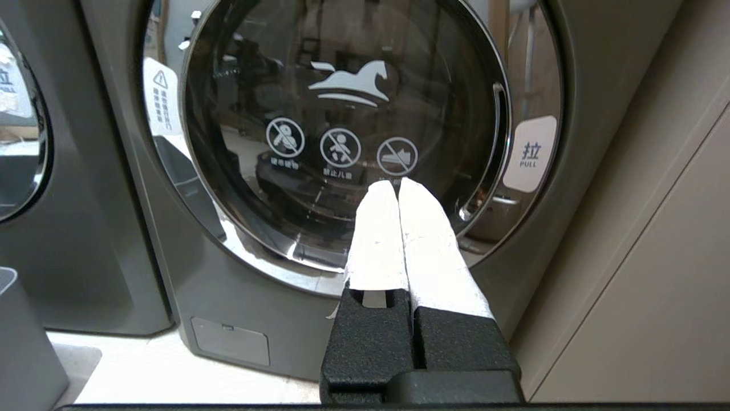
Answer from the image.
Operator: How far away from the viewer does the surface at (x=584, y=134) sit?
Robot: I'd estimate 0.447 m.
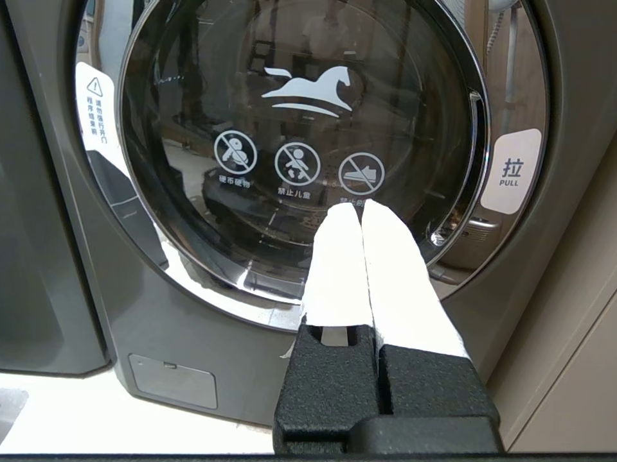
Operator: How far away from the viewer does the surface at (x=613, y=286) sit?
Robot: I'd estimate 0.498 m.
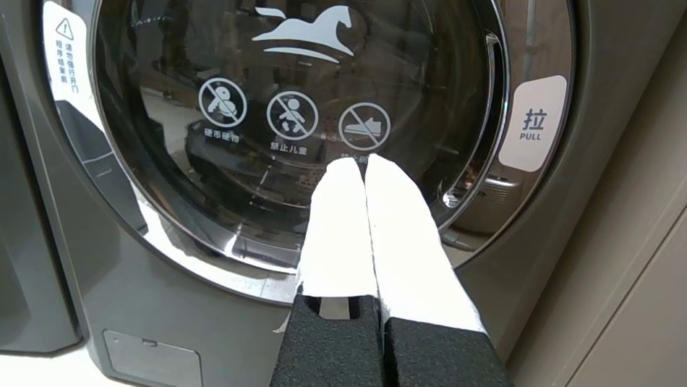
Operator: How far away from the viewer does the surface at (x=165, y=244) sit?
Robot: I'd estimate 0.585 m.
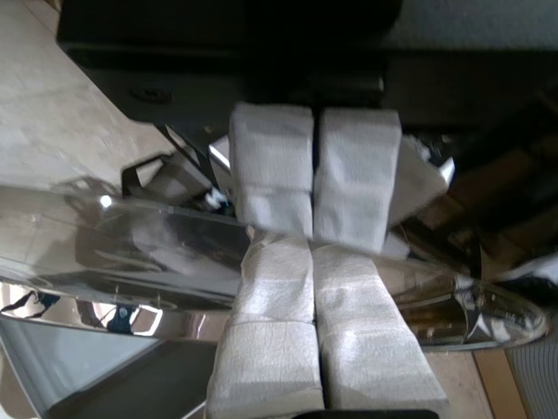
Operator: How far away from the viewer does the surface at (x=168, y=401) sit?
Robot: I'd estimate 0.567 m.
